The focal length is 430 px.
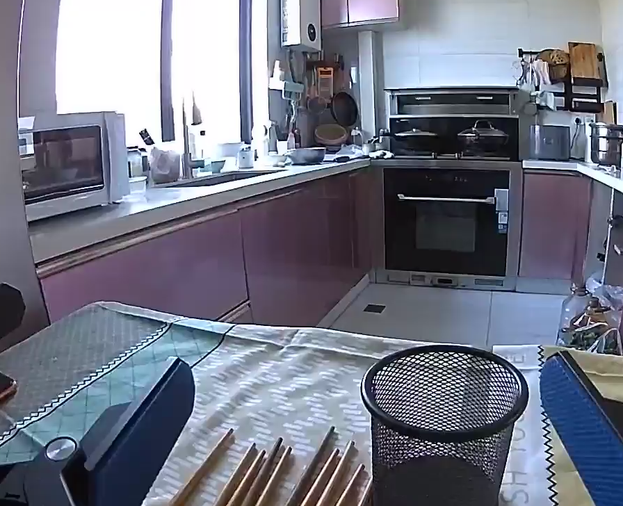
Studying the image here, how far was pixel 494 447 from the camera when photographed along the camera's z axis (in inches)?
7.30

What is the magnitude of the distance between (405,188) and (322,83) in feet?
3.468

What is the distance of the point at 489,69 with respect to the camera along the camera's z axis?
261.9 centimetres

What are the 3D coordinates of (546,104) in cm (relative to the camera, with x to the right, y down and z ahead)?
(158.3, -101.9, 246.4)

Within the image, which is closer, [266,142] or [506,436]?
[506,436]

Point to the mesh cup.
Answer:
[441,445]

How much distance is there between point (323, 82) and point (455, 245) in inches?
58.98

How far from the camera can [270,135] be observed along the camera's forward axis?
2.555 m

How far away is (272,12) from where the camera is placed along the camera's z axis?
96.35 inches

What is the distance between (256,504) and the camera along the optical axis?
0.822 ft

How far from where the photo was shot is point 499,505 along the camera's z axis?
22.7cm

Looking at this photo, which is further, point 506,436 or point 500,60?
point 500,60

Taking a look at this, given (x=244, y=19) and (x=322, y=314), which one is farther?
(x=244, y=19)

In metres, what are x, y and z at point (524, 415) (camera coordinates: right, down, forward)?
(0.177, 0.141, 0.311)

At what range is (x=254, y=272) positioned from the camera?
148.2cm

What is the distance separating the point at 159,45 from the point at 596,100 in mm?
2760

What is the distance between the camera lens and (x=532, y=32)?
2419mm

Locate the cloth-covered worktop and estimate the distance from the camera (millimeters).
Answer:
(293, 358), 447 millimeters

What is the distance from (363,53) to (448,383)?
308.3cm
